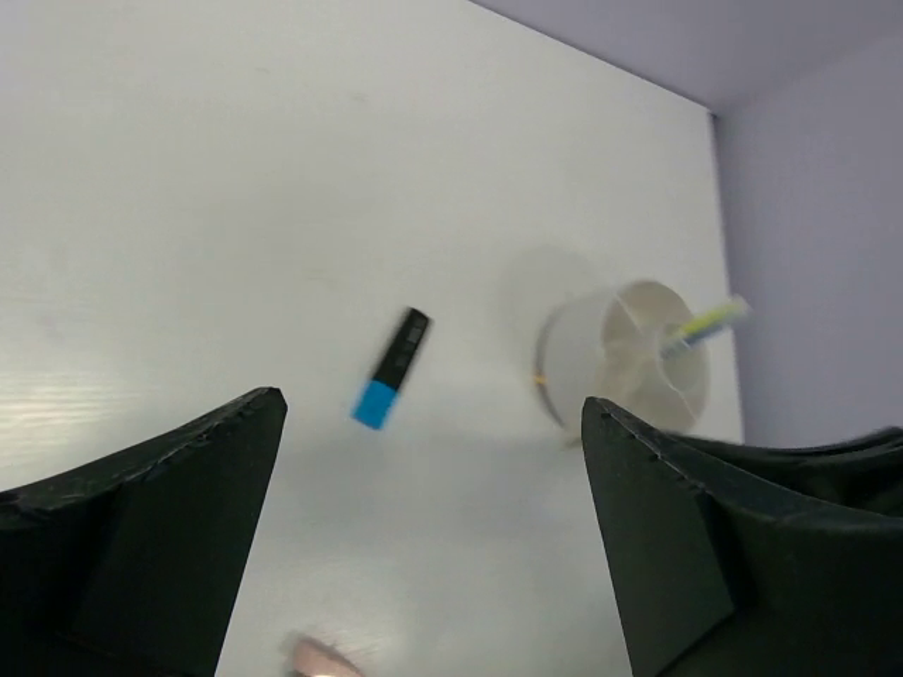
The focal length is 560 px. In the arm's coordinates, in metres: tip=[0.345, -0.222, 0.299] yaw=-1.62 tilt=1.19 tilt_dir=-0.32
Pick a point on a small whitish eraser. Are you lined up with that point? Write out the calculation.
Small whitish eraser: at (320, 656)
Where the gripper would land if lowered vertically: (212, 439)
Error right in the image ≈ 0.085 m
Error up in the image ≈ -0.149 m
Image right, in the arm's axes = (cos(yaw), sin(yaw)) = (cos(-1.62), sin(-1.62)) = (-0.049, -0.999)
Image up, in the arm's axes = (-sin(yaw), cos(yaw)) = (0.999, -0.049)
Move = error right * image right + error up * image up = 0.085 * (-0.049, -0.999) + (-0.149) * (0.999, -0.049) = (-0.153, -0.078) m
New position = tip + move = (0.345, -0.222) + (-0.153, -0.078) = (0.192, -0.300) m
Length of the move = sqrt((-0.153)^2 + (-0.078)^2) = 0.172 m
Lined up (within 0.02 m)? 0.172 >= 0.02, so no
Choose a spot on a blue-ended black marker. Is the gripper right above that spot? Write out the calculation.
Blue-ended black marker: at (384, 387)
Where the gripper would land if lowered vertically: (212, 439)
Error right in the image ≈ 0.119 m
Error up in the image ≈ 0.045 m
Image right, in the arm's axes = (cos(yaw), sin(yaw)) = (cos(-1.62), sin(-1.62)) = (-0.049, -0.999)
Image up, in the arm's axes = (-sin(yaw), cos(yaw)) = (0.999, -0.049)
Move = error right * image right + error up * image up = 0.119 * (-0.049, -0.999) + 0.045 * (0.999, -0.049) = (0.039, -0.121) m
New position = tip + move = (0.345, -0.222) + (0.039, -0.121) = (0.384, -0.343) m
Length of the move = sqrt(0.039^2 + (-0.121)^2) = 0.127 m
Lined up (within 0.02 m)? 0.127 >= 0.02, so no
